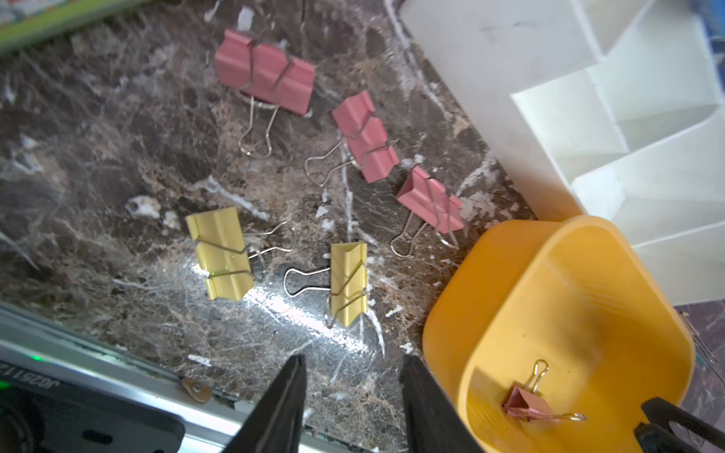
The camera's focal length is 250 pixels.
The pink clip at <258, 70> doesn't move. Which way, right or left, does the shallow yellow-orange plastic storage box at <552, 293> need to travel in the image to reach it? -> left
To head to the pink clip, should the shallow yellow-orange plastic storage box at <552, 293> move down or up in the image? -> up
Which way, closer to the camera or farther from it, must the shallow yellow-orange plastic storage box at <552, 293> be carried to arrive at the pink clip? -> closer
